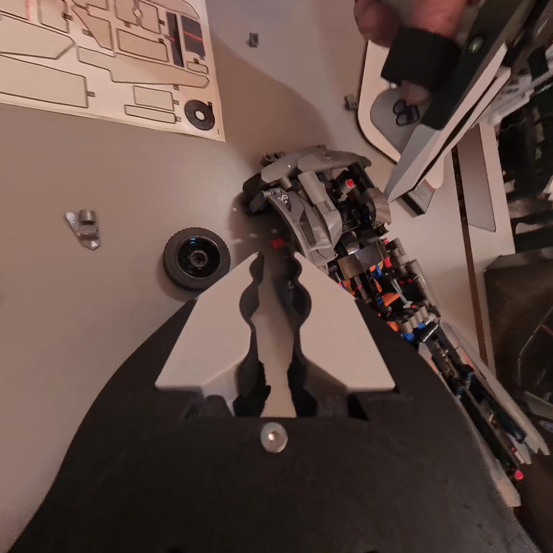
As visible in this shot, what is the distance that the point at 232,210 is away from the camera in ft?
0.608

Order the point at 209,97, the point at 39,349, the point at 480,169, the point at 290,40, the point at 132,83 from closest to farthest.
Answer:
1. the point at 39,349
2. the point at 132,83
3. the point at 209,97
4. the point at 290,40
5. the point at 480,169

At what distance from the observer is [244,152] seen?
19.8 cm

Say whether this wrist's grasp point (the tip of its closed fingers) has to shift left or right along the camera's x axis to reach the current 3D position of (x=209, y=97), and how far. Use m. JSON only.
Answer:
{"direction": "left", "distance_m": 0.055}

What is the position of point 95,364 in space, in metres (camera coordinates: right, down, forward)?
(-0.104, 0.050, 0.133)

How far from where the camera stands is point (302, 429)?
0.166ft

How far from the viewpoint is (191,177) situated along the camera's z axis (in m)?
0.174

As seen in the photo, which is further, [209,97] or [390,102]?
[209,97]

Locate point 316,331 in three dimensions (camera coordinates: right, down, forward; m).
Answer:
(0.014, 0.019, 0.080)

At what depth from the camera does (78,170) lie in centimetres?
14.2

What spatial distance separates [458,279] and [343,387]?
0.352 meters

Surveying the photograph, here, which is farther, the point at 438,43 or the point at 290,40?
the point at 290,40

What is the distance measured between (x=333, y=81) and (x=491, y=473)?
37.2 cm

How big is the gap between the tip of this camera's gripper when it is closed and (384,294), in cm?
11.4

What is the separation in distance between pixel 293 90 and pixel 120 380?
28.0 cm

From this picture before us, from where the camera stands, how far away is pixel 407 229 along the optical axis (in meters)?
0.287

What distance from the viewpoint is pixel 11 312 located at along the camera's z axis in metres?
0.120

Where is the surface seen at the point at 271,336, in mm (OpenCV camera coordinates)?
(-4, 48, 185)

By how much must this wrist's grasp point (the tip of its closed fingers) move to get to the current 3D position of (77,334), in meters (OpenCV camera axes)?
(-0.113, 0.048, -0.021)

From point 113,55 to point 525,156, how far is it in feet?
6.414

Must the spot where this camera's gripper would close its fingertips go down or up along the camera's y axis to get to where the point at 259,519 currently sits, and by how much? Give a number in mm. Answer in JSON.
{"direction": "down", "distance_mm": 56}

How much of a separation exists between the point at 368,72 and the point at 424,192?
166 mm

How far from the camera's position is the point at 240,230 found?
186 millimetres

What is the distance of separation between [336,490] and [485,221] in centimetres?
50.1

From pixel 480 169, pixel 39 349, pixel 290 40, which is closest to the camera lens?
pixel 39 349

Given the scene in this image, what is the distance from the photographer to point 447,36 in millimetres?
128
